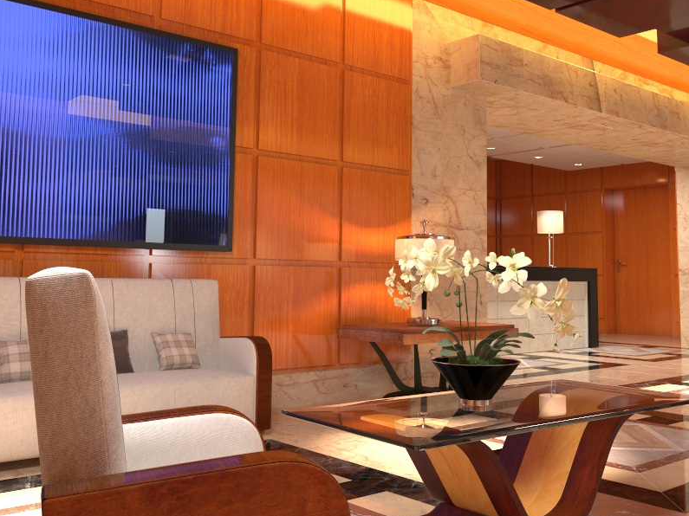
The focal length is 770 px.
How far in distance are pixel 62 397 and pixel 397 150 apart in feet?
17.3

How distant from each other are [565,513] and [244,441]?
4.45 ft

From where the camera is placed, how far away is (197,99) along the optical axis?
523 centimetres

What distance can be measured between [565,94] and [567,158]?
193 inches

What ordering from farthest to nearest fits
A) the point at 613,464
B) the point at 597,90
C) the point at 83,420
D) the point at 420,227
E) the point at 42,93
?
the point at 597,90, the point at 420,227, the point at 42,93, the point at 613,464, the point at 83,420

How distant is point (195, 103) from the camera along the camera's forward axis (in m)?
5.22

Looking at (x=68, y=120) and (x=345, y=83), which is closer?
(x=68, y=120)

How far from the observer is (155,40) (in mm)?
5033

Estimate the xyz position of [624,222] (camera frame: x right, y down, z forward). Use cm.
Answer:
(521, -65, 1412)

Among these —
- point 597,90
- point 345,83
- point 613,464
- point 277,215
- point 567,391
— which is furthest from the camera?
point 597,90

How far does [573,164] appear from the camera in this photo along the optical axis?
42.3 feet

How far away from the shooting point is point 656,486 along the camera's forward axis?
3634 mm

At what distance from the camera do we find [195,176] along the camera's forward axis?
5218 mm

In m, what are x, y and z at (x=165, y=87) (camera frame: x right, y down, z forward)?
(-1.19, -1.14, 5.08)

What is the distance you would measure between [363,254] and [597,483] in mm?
3579

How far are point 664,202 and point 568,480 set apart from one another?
1181 centimetres

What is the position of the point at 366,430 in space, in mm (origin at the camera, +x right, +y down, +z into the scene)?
(67, 521, 2369)

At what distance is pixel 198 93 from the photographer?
17.2ft

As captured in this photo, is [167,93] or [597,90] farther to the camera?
[597,90]

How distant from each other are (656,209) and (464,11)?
8.04m

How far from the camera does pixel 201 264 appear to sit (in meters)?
5.30

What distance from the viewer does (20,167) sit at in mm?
4496

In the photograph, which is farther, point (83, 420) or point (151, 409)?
point (151, 409)
